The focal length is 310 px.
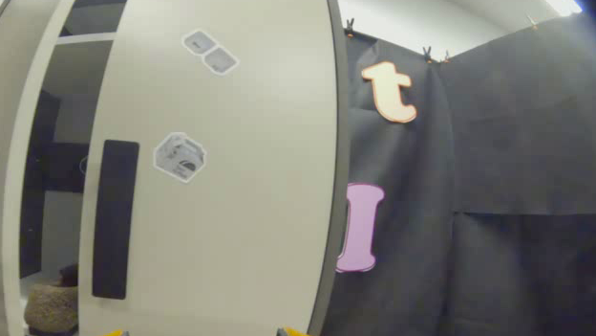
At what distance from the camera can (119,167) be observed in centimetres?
20.1

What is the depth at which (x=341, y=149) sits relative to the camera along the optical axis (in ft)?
0.93

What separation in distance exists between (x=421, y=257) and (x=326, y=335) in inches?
16.65

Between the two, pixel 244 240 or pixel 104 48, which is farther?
pixel 104 48

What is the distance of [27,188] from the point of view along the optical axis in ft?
1.36

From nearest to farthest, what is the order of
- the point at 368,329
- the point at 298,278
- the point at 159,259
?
1. the point at 159,259
2. the point at 298,278
3. the point at 368,329

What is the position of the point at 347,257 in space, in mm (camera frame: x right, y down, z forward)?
(161, 296, 886)

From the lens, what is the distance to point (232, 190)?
9.81 inches

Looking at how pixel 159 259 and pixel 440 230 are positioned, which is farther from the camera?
pixel 440 230

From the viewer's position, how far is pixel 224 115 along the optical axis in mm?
256

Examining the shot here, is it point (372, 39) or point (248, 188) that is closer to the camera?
point (248, 188)

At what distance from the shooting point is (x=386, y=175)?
923 millimetres

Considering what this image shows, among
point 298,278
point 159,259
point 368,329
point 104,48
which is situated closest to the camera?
point 159,259

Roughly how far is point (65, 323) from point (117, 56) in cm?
34.1

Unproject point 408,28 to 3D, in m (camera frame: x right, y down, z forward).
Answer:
(0.484, -0.624, 1.035)

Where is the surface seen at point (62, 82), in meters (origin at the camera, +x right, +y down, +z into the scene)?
(-0.425, -0.214, 0.438)

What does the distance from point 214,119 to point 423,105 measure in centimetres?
89.4

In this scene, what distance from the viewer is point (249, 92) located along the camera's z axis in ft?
0.88

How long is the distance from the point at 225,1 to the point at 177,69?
0.369 feet

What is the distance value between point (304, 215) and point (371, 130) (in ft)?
2.37

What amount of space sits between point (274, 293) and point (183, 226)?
106mm

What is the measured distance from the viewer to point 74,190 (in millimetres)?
506

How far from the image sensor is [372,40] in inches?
38.00
